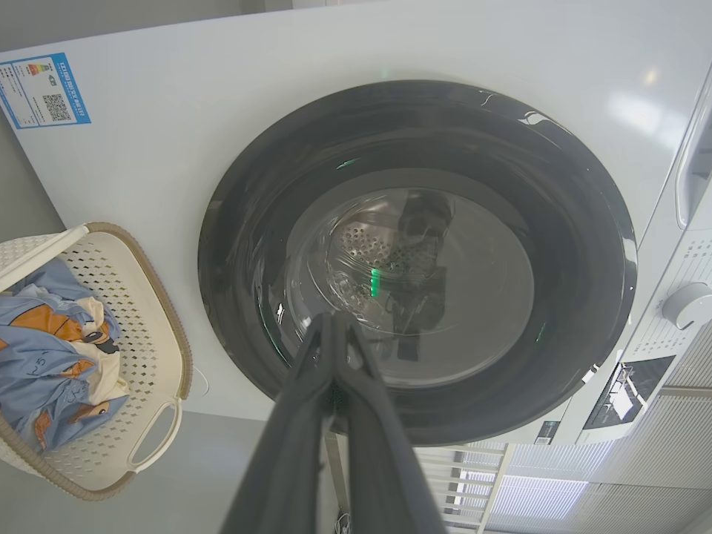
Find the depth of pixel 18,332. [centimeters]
Roughly 35.3 cm.

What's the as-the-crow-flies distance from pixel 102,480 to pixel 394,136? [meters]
Looks like 0.478 m.

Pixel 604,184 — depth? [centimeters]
I'd say 31.1 cm.

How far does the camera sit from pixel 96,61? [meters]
Estimated at 0.288 m.

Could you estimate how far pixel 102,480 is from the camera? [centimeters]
Depth: 39.6 cm.

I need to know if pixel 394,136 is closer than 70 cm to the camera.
yes

